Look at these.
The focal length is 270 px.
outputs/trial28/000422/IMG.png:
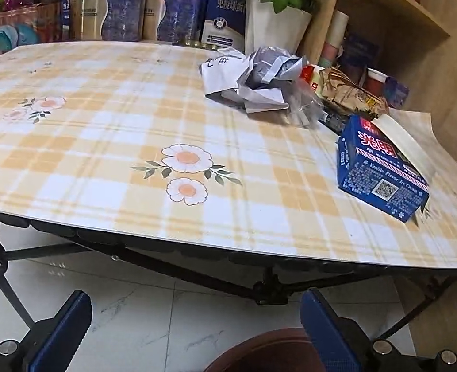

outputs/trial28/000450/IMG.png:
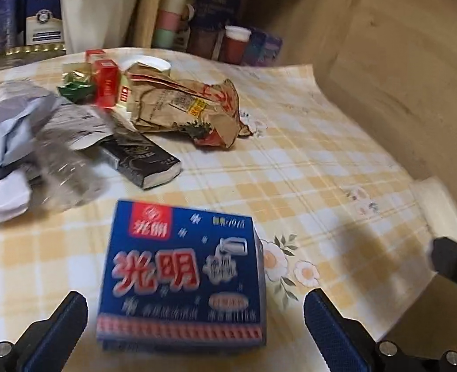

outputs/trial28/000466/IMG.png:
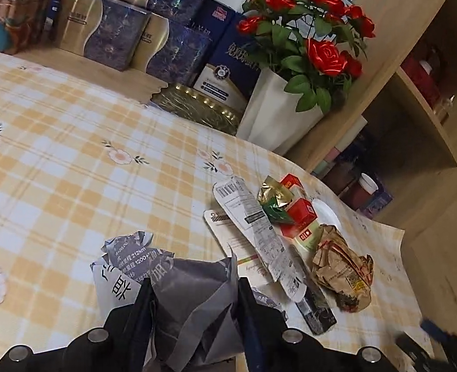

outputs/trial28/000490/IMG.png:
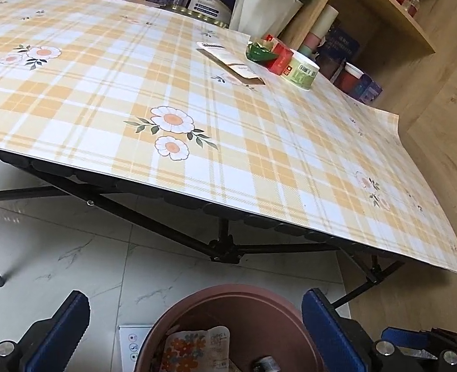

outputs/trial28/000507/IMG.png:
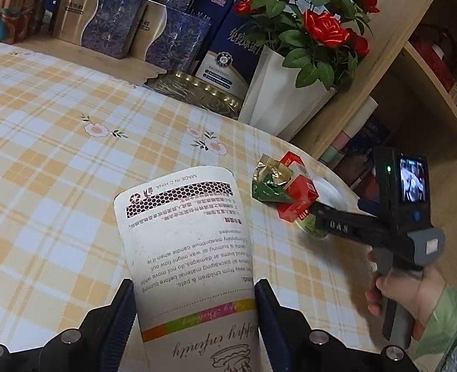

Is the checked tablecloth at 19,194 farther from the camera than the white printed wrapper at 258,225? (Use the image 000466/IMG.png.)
No

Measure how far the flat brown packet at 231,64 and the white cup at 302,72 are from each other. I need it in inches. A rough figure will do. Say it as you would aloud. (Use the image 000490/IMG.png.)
Seven inches

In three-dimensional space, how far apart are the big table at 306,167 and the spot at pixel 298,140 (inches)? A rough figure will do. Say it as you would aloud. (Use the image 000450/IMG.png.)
Three inches

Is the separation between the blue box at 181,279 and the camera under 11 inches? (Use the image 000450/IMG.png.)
Yes

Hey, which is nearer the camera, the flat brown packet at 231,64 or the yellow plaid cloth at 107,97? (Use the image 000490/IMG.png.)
The yellow plaid cloth

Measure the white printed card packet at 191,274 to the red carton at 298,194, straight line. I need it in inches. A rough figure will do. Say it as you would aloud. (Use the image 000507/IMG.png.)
Ten inches

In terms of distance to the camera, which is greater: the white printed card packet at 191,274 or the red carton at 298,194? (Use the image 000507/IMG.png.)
The red carton

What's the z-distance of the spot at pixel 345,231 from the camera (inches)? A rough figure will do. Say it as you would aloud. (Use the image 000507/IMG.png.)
Eleven inches

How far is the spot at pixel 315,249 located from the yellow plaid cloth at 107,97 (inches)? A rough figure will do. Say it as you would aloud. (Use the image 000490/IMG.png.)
Fourteen inches

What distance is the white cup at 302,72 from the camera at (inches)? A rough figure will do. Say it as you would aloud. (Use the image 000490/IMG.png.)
Nineteen inches

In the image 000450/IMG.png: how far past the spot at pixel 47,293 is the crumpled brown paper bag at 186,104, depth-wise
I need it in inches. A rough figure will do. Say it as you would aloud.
Five inches

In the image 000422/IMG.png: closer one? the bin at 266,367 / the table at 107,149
The table

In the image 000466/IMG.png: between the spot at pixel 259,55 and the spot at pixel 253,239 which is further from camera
The spot at pixel 259,55

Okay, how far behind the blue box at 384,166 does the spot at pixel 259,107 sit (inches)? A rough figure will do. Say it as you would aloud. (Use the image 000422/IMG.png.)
Three inches

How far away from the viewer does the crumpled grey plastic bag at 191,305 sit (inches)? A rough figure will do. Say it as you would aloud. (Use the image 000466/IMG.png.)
Four inches

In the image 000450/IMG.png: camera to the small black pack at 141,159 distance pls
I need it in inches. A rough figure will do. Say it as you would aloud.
Nine inches

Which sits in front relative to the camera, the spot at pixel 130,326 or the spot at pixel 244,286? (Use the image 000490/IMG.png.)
The spot at pixel 244,286

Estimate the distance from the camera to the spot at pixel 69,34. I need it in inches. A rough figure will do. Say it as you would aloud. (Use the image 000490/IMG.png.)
Eleven inches

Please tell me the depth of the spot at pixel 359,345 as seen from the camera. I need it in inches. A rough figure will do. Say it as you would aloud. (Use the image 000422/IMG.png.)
Three inches

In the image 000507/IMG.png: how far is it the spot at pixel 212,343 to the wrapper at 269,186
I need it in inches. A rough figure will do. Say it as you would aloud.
Ten inches

